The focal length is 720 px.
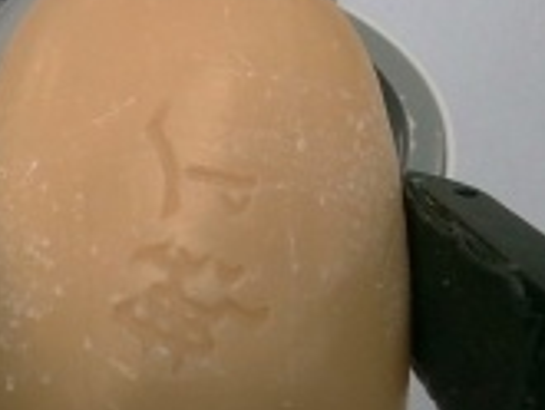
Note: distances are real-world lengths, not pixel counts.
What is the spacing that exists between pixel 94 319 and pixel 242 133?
26mm

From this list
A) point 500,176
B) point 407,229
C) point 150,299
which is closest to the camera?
point 150,299

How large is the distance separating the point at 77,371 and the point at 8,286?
0.042ft

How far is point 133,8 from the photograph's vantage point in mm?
86

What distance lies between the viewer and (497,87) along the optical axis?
7.74 inches

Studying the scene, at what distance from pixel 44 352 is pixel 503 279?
0.160 feet

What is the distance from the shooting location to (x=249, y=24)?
87 mm

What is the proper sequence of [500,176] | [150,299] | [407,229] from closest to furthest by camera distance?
[150,299] < [407,229] < [500,176]

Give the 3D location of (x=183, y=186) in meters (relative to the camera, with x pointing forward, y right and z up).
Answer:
(0.076, -0.010, 0.002)

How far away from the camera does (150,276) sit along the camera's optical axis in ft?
0.243

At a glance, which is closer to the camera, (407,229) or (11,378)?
(11,378)

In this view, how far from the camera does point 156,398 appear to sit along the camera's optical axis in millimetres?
72

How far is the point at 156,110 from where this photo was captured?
3.11 inches

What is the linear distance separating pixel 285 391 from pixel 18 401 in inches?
1.13

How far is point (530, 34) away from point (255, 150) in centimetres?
14.4

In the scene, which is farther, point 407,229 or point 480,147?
point 480,147

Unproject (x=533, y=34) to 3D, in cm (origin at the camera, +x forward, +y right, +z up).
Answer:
(20.2, 6.5, 4.3)

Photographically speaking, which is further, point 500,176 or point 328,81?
point 500,176

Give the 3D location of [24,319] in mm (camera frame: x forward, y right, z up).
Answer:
(74, -27, -12)

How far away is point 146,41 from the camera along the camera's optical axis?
0.274ft

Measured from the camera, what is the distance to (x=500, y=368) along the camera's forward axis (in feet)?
0.265

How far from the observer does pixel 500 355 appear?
0.081 metres
